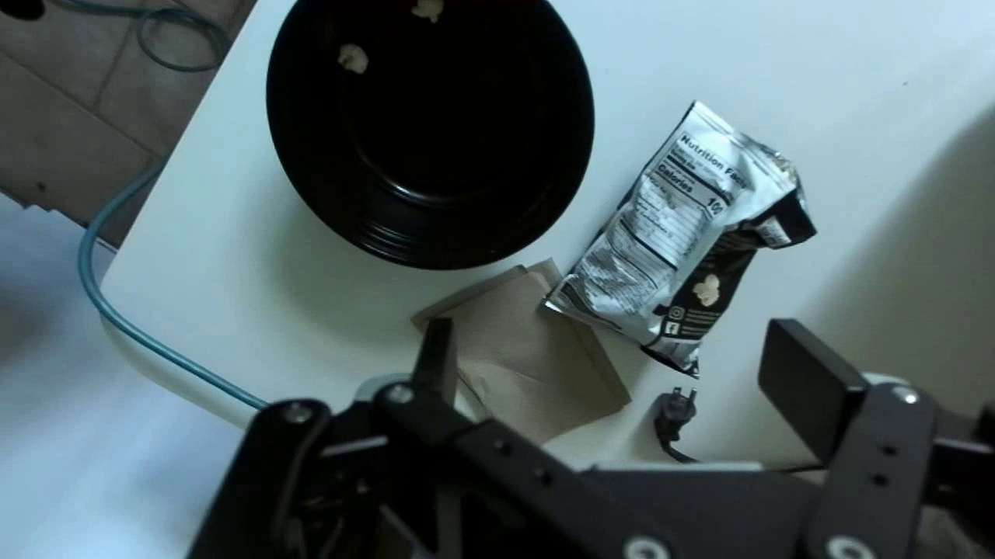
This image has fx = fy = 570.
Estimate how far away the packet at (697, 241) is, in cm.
36.2
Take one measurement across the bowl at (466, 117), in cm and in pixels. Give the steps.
True span ~ 17.9 cm
Edges: (271, 135), (593, 135)
Apparent span = 593 - 271 = 322 px
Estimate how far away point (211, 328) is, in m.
0.468
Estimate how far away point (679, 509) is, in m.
0.087
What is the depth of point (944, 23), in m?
0.326
